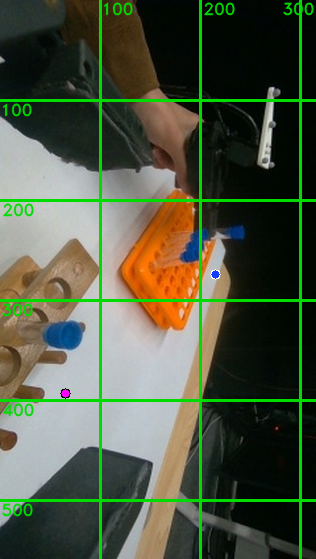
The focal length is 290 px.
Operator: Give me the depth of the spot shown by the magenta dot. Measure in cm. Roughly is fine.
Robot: 29
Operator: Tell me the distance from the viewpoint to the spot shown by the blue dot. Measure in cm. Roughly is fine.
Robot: 65
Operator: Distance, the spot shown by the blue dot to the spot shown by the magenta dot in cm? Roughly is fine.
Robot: 44
